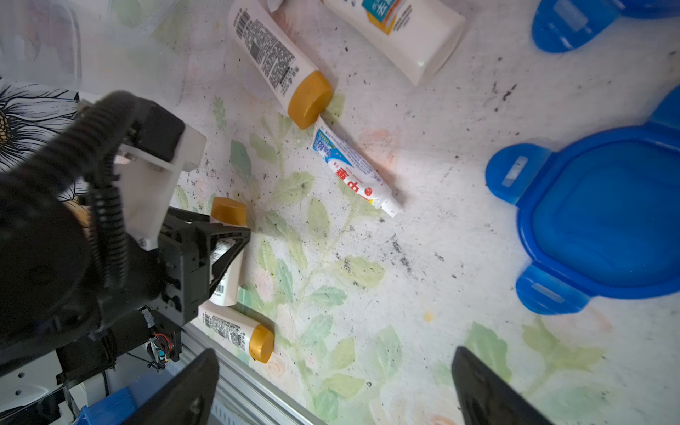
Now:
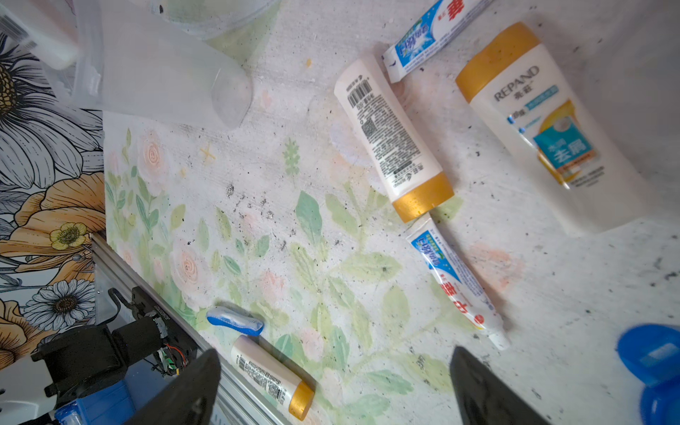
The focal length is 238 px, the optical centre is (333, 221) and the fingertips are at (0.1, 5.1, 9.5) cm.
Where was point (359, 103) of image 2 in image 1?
[243, 32]
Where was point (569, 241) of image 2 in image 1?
[427, 97]
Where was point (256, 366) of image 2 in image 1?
[218, 318]
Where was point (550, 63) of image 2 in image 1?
out of view
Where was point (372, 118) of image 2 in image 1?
[254, 41]
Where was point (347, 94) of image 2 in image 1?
[235, 29]
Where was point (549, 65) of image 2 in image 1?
out of view
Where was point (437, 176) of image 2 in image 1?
[313, 74]
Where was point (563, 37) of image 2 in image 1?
out of view
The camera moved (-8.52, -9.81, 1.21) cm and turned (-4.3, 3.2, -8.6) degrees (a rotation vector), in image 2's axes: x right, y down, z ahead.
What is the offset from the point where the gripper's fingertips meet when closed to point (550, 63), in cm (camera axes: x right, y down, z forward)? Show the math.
In image 1: out of view, so can't triangulate
Depth by eye ≈ 13.6 cm
Right of the camera ≈ 12.4 cm
Down from the camera ≈ -8.5 cm
From the fingertips = (right, down, depth) - fingertips = (12.4, -8.5, 13.6) - (0.1, 5.1, 9.5) = (12.3, -13.6, 4.1) cm
If I closed now, would that point be between the fingertips? no
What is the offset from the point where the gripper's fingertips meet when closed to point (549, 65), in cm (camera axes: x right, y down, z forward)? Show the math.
In image 1: out of view, so can't triangulate
Depth by eye ≈ 13.5 cm
Right of the camera ≈ 12.3 cm
Down from the camera ≈ -8.3 cm
From the fingertips = (right, down, depth) - fingertips = (12.3, -8.3, 13.5) - (0.1, 5.1, 9.5) = (12.2, -13.4, 4.0) cm
If I closed now, would that point be between the fingertips? no
